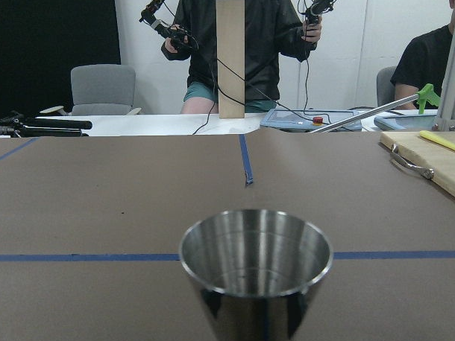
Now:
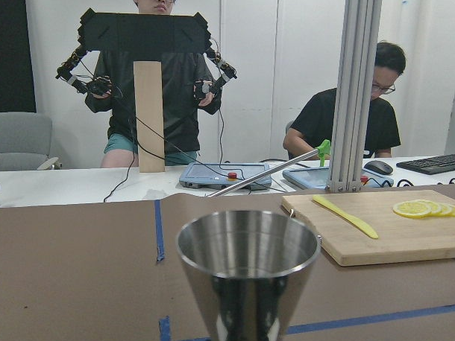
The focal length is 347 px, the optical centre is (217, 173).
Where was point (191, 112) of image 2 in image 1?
[271, 58]
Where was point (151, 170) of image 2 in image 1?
[230, 116]
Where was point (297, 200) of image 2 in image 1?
[400, 136]
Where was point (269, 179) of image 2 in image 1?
[359, 125]
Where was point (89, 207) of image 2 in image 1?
[175, 138]
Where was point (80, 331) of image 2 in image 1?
[175, 236]
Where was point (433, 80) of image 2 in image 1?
out of view
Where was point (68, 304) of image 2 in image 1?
[161, 213]
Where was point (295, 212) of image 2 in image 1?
[398, 147]
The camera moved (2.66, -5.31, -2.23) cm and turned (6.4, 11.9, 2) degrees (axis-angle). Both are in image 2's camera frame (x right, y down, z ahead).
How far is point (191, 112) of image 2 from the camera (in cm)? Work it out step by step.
Match in image 1: (271, 58)
Lens distortion: small
Without the rotation = (271, 58) rotated by (-6.4, -11.9, -2) degrees = (195, 100)
Parallax in y = 100 − 112 = -12 px
Pixels from centre = 100 − 173 = -73 px
Depth = (focal length × move down − pixels from centre × move ahead) ÷ parallax = (347 × (-5.31) − (-73) × (-2.23)) ÷ (-12) = (-1842.57 − 162.79) ÷ (-12) = -2005.36 ÷ (-12) = 167.1 cm
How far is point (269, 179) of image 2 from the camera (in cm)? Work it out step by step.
Match in image 1: (359, 125)
Lens distortion: small
Without the rotation = (359, 125) rotated by (-6.4, -11.9, -2) degrees = (279, 162)
Parallax in y = 162 − 179 = -17 px
Pixels from centre = 162 − 173 = -11 px
Depth = (focal length × move down − pixels from centre × move ahead) ÷ parallax = (347 × (-5.31) − (-11) × (-2.23)) ÷ (-17) = (-1842.57 − 24.53) ÷ (-17) = -1867.1 ÷ (-17) = 109.8 cm
